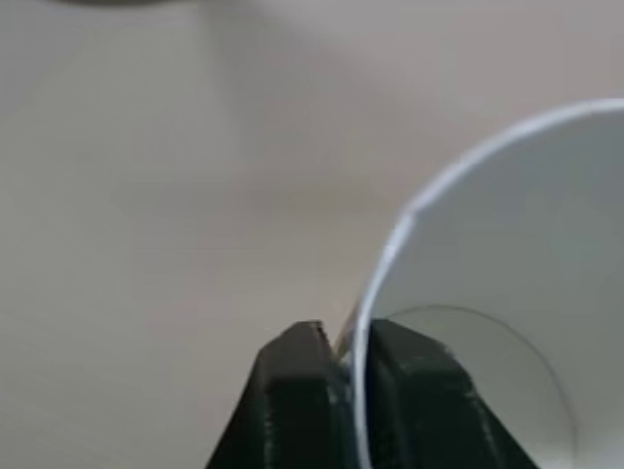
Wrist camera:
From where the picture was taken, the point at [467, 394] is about 0.07 m away.
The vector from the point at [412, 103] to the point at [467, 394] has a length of 0.12 m.
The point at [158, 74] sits 0.17 m from the camera.
